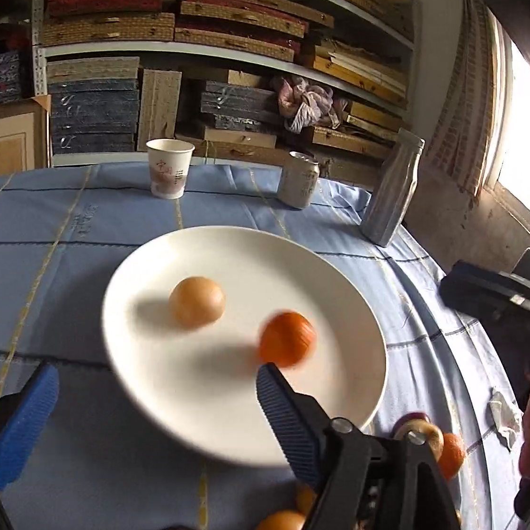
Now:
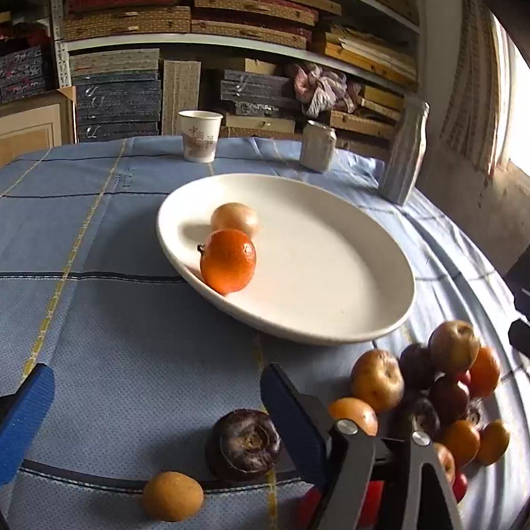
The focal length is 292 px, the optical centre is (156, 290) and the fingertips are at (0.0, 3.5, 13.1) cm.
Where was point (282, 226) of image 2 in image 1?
[248, 295]
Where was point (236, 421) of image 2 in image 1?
out of view
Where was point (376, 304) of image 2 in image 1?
[342, 388]
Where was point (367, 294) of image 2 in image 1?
[334, 376]
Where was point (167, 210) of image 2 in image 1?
[118, 282]
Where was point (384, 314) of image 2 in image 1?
[349, 400]
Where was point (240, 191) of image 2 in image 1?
[205, 250]
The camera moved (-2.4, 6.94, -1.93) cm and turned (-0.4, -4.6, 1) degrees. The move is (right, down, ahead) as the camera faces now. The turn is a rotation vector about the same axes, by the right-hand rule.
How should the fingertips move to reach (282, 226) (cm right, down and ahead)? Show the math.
In image 1: (248, 295)
Lens distortion: too large to triangulate
Depth ≈ 29.4 cm
Right of the camera ≈ 13.8 cm
Down from the camera ≈ -7.1 cm
From the fingertips = (right, down, depth) − fingertips = (13.8, -7.1, 29.4) − (0.0, 3.5, 13.1) = (13.8, -10.6, 16.3) cm
Is that point where the fingertips would close? no
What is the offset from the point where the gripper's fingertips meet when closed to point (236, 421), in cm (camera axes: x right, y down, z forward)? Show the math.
In image 1: out of view, so can't triangulate
Depth ≈ 13.5 cm
Right of the camera ≈ 4.1 cm
Down from the camera ≈ 6.7 cm
From the fingertips = (right, down, depth) − fingertips = (4.1, 6.7, 13.5) − (0.0, 3.5, 13.1) = (4.1, 3.2, 0.4) cm
Is that point where the fingertips would close? no
